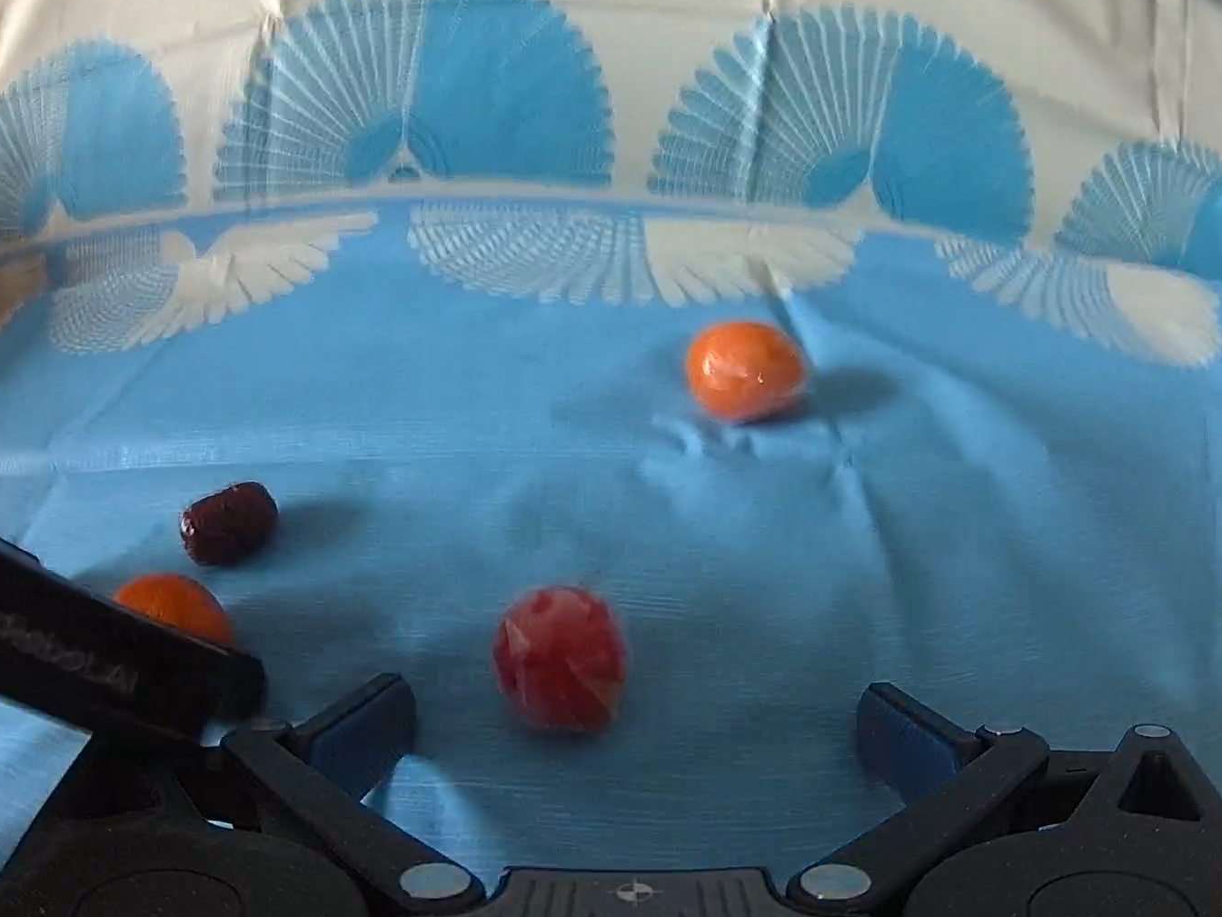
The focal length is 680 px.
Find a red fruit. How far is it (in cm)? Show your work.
Pixel: (560, 652)
Opposite edges: (553, 727), (566, 587)
Size in the image = sqrt((566 - 553)**2 + (727 - 587)**2) = 141 px
True size ~ 2.8 cm
Distance = focal length * true size / size in the image = 680 * 2.8 / 141 = 13.5 cm
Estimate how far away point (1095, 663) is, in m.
0.144
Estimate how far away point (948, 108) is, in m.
0.341
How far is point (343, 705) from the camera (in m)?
0.104
